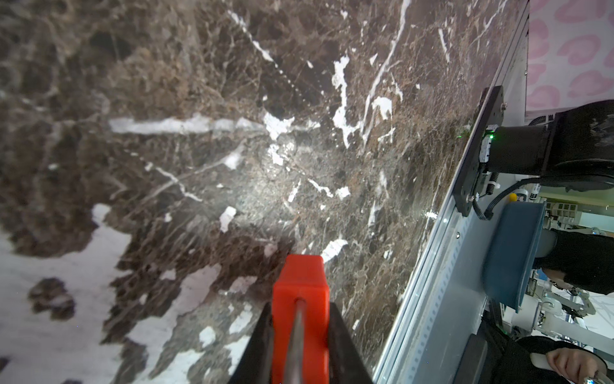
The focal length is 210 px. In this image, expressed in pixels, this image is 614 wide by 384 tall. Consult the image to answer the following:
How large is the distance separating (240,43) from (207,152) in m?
0.046

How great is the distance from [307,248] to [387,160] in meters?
0.099

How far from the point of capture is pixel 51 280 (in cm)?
6.7

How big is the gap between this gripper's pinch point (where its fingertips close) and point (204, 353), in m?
0.050

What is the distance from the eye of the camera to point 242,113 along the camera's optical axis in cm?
9.6

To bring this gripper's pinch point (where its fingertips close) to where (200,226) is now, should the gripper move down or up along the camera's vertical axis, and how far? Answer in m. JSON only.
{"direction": "up", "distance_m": 0.037}

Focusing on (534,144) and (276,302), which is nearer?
(276,302)

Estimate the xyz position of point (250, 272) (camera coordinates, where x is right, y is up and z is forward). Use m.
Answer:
(-0.025, -0.039, 0.112)

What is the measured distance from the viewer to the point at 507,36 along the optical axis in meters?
0.352

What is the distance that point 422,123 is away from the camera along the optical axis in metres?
0.208

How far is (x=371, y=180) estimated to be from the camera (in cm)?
16.8

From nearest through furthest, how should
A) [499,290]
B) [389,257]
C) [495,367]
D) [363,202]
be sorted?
1. [363,202]
2. [389,257]
3. [499,290]
4. [495,367]

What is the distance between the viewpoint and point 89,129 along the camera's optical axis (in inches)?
2.64

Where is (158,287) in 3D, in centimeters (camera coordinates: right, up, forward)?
(-5.6, -3.6, 8.6)

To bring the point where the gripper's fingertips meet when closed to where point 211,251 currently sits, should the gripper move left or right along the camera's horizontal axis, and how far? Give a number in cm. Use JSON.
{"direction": "left", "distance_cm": 3.8}

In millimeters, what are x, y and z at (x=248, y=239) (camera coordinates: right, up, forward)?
(-25, -22, 108)

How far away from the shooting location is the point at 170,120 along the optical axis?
0.080m

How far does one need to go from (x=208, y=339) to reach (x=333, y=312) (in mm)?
64

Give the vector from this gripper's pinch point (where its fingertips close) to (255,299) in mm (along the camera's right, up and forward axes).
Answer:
(-22, -4, 22)

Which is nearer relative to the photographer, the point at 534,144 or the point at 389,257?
the point at 389,257

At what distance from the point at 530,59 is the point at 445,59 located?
46.3 cm

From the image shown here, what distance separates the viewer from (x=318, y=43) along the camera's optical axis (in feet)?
0.382

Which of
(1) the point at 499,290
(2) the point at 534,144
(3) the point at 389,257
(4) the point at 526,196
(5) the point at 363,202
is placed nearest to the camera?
(5) the point at 363,202

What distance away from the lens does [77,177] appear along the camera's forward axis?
67 mm

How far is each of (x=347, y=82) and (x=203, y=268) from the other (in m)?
0.126

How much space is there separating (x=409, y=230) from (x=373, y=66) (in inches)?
6.22

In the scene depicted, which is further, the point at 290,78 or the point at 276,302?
the point at 290,78
